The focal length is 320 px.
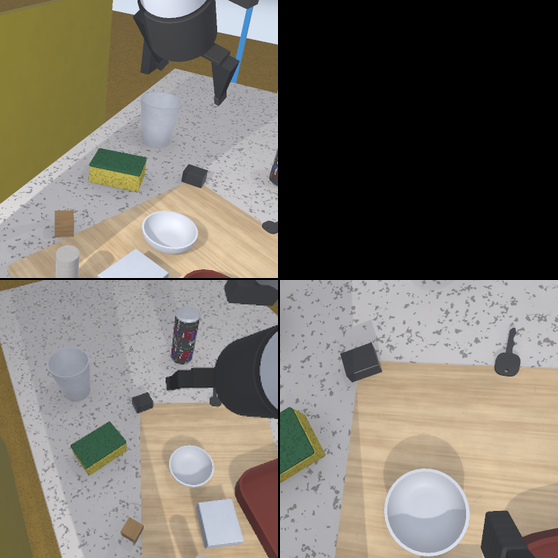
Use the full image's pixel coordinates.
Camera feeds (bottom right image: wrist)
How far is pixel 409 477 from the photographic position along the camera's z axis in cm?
33.1

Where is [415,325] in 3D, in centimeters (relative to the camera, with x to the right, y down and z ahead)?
(-0.5, -11.2, 38.6)

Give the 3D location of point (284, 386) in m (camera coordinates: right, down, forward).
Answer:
(-0.168, -0.041, 0.383)

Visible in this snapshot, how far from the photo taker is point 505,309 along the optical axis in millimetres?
382

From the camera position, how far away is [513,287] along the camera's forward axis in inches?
15.23

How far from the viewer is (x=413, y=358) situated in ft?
1.241

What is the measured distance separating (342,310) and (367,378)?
99mm

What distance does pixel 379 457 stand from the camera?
14.05 inches

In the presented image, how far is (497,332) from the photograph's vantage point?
37.7 centimetres

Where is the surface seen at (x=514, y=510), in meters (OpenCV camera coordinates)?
(0.096, 0.093, 0.338)

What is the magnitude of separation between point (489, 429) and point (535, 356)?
9.6 centimetres

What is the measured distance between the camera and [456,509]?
13.08 inches

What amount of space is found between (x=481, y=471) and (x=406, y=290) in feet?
0.771

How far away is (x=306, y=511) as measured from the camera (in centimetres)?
35.1

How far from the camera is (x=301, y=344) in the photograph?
39.2cm
